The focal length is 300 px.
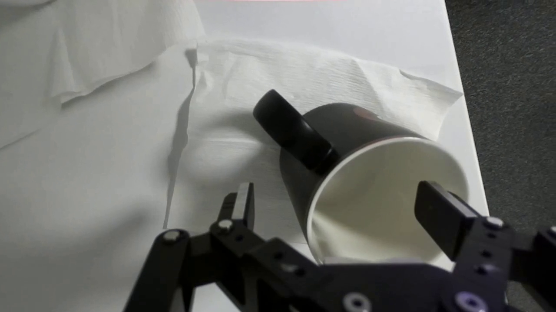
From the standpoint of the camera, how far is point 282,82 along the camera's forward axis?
0.207m

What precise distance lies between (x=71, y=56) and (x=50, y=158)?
77 millimetres

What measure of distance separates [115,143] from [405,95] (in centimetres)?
21.4

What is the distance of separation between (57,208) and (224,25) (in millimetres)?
178

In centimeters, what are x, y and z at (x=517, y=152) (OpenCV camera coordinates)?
(110.5, -1.3, 134.6)

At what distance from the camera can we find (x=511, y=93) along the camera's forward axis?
124.0 centimetres

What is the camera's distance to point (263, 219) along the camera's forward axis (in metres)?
0.247

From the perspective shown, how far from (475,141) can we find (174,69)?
1473 mm

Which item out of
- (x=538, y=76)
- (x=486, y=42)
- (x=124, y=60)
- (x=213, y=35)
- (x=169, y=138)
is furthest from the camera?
(x=538, y=76)

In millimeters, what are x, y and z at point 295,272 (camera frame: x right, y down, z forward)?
(6, 33, 84)

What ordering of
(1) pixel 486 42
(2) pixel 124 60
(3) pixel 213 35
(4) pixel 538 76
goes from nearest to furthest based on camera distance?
(2) pixel 124 60, (3) pixel 213 35, (1) pixel 486 42, (4) pixel 538 76

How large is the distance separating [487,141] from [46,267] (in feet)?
5.159

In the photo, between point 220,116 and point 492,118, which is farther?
point 492,118

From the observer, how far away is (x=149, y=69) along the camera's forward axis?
193mm

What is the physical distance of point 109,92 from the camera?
195mm

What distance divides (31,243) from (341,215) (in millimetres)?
236

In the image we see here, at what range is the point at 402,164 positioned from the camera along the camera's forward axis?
209 millimetres

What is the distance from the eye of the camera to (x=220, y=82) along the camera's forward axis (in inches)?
7.86

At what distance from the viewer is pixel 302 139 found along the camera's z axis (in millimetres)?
144

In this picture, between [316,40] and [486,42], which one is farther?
[486,42]

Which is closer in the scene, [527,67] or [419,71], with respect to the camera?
[419,71]

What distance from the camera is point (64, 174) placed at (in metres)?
0.210

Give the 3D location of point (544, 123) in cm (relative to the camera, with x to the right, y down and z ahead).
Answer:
(118.8, -14.0, 130.4)
